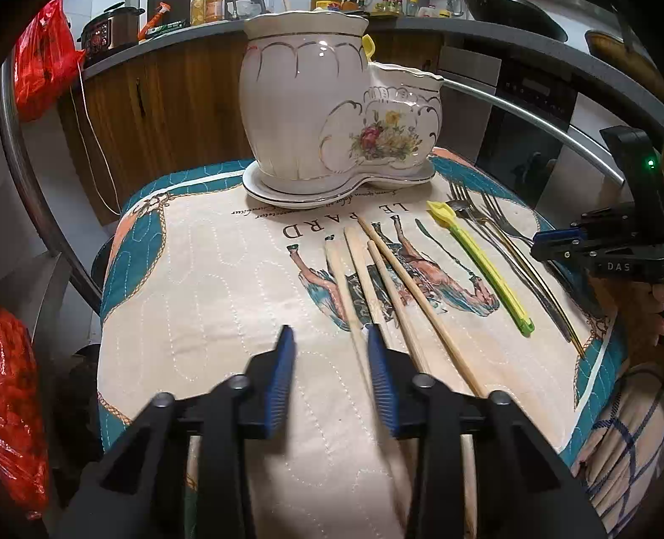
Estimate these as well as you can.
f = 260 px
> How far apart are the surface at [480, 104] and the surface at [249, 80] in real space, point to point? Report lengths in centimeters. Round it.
roughly 58 centimeters
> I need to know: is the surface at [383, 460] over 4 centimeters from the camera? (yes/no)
Yes.
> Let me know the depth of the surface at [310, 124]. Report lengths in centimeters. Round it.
The surface at [310, 124] sits about 14 centimeters away.
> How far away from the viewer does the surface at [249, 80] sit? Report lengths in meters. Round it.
Roughly 0.13 meters.
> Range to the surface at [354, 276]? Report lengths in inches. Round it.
Somewhere near 6 inches.
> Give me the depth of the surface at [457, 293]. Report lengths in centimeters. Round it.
It's about 15 centimeters away.
